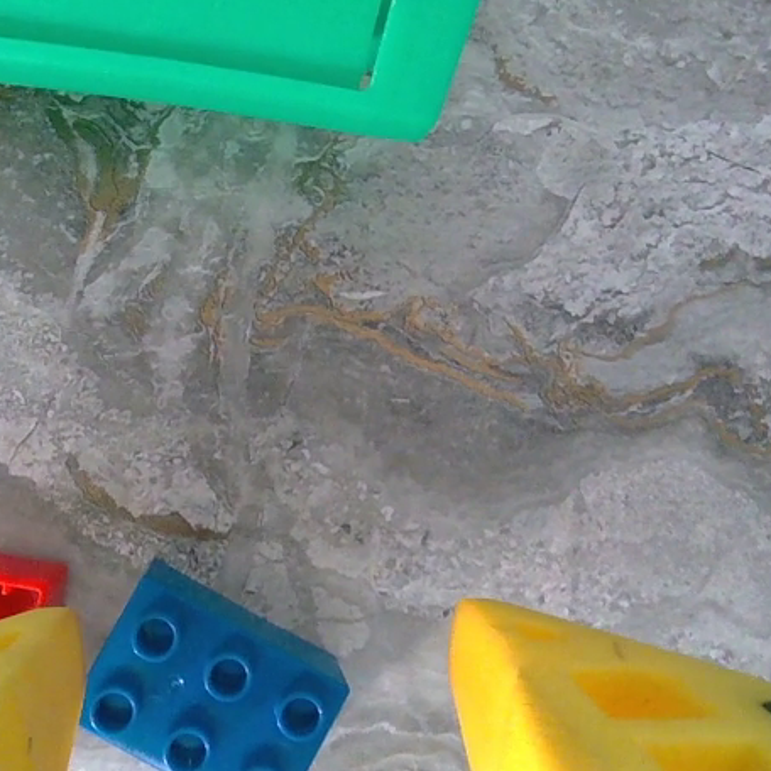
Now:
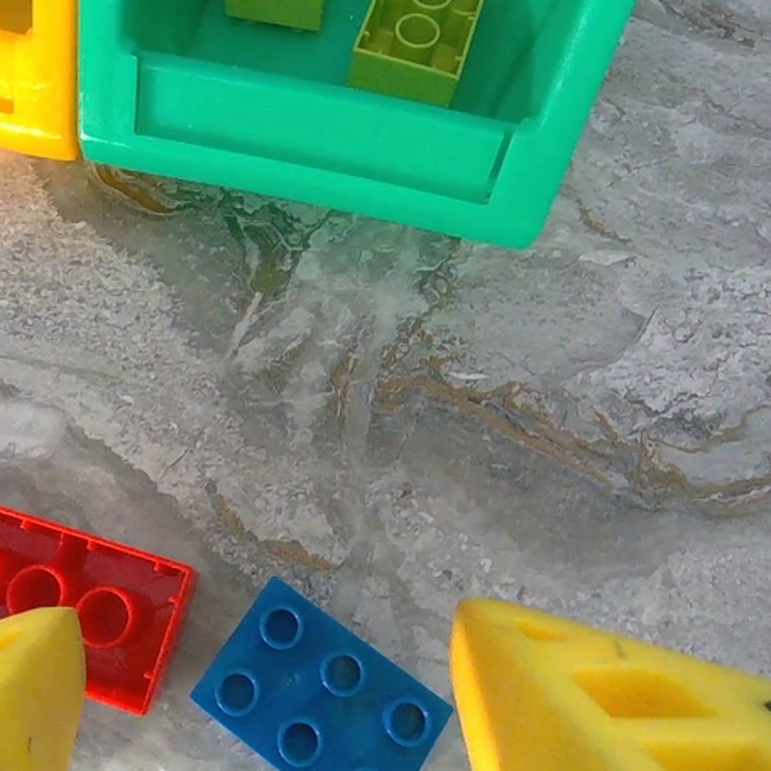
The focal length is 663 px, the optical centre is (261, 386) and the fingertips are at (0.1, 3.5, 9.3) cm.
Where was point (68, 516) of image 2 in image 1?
out of view
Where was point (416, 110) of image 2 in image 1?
out of view
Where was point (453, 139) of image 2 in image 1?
out of view
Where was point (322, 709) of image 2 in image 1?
[211, 710]
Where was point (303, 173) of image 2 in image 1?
[121, 62]
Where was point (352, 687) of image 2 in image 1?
[238, 691]
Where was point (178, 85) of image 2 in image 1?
out of view
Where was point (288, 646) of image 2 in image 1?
[164, 658]
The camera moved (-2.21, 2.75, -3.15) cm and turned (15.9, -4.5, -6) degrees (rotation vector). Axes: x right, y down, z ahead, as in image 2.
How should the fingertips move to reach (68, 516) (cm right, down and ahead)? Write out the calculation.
Same point in image 1: out of view, so can't triangulate
Estimated depth ~ 17.2 cm
Right of the camera = (x - centre x) * depth / focal length = (68 - 261) * 17.2 / 663 = -5.0 cm
Down from the camera = (y - centre y) * depth / focal length = (516 - 386) * 17.2 / 663 = 3.4 cm
Offset = (right, down, depth) - fingertips = (-5.0, 3.4, 17.2) - (0.1, 3.5, 9.3) = (-5.1, -0.1, 7.9) cm
Between the fingers? no
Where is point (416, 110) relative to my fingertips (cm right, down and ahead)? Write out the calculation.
Same point in image 1: out of view, so can't triangulate
Estimated depth ~ 15.8 cm
Right of the camera = (x - centre x) * depth / focal length = (416 - 261) * 15.8 / 663 = 3.7 cm
Down from the camera = (y - centre y) * depth / focal length = (110 - 386) * 15.8 / 663 = -6.6 cm
Offset = (right, down, depth) - fingertips = (3.7, -6.6, 15.8) - (0.1, 3.5, 9.3) = (3.6, -10.1, 6.5) cm
Between the fingers? no
